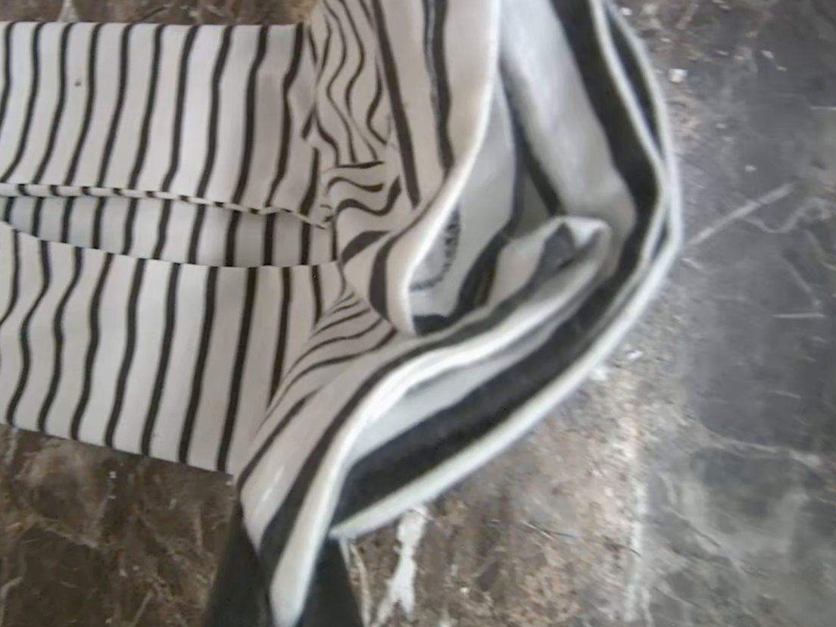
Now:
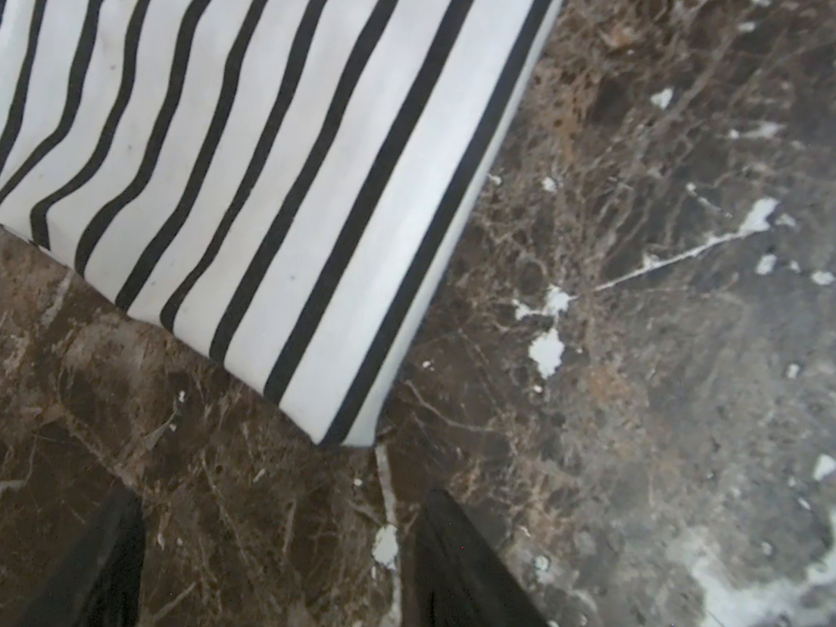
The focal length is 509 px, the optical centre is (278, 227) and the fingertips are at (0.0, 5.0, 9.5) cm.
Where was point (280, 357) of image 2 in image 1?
[183, 431]
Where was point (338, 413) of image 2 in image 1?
[219, 449]
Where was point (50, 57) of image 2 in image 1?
out of view
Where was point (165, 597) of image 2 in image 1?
[135, 608]
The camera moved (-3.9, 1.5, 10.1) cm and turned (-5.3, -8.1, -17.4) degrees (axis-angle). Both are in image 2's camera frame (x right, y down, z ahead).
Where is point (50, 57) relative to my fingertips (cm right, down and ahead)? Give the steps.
Match in image 1: out of view, so can't triangulate
Depth ≈ 18.0 cm
Right of the camera ≈ -8.1 cm
Down from the camera ≈ -5.6 cm
From the fingertips = (right, down, depth) - fingertips = (-8.1, -5.6, 18.0) - (0.0, 5.0, 9.5) = (-8.1, -10.6, 8.5) cm
Between the fingers? no
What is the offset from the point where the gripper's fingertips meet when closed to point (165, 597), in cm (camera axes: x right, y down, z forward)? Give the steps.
Match in image 1: (135, 608)
Lens distortion: small
Without the rotation = (135, 608) rotated by (5.3, 8.1, 17.4) degrees = (126, 483)
Parallax in y = 483 - 597 = -114 px
Pixels from centre = 483 - 227 = 256 px
Depth = (focal length * move down - pixels from centre * move ahead) / parallax = (509 * 1.5 - 256 * 10.1) / (-114) = (763.5 - 2585.6) / (-114) = -1822.1 / (-114) = 16.0 cm
Right of the camera ≈ -3.6 cm
Down from the camera ≈ 10.9 cm
From the fingertips = (right, down, depth) - fingertips = (-3.6, 10.9, 16.0) - (0.0, 5.0, 9.5) = (-3.6, 5.9, 6.5) cm
Between the fingers? no
